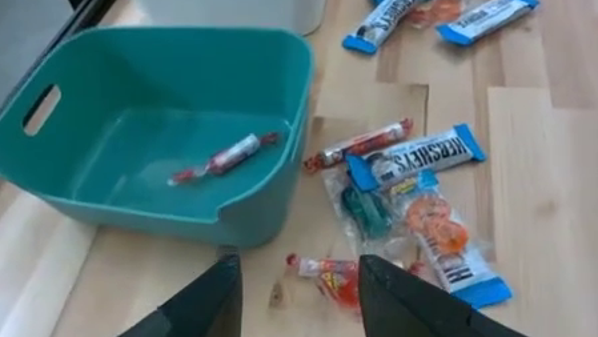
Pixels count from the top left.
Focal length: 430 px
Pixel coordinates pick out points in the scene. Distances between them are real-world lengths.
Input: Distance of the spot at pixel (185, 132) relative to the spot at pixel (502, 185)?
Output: My estimate is 24.0 centimeters.
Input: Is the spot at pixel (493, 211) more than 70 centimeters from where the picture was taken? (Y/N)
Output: N
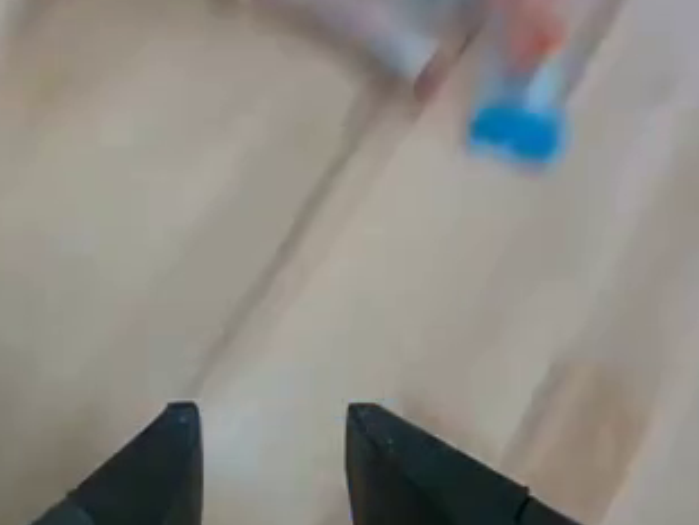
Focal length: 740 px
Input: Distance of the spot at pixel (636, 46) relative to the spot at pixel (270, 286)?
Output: My estimate is 18.6 centimeters.
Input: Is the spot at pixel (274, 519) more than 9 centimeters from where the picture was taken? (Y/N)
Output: Y
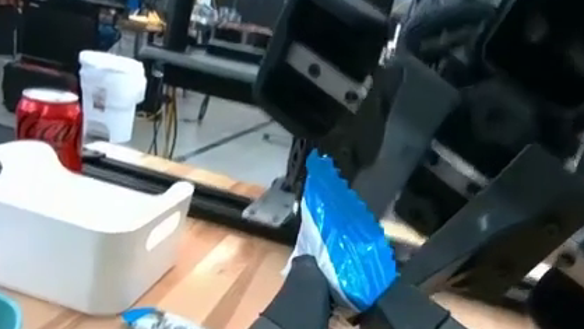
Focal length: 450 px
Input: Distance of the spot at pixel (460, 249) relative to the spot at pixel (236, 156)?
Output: My estimate is 358.2 centimeters.
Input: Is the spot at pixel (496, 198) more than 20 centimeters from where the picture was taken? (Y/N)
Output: N
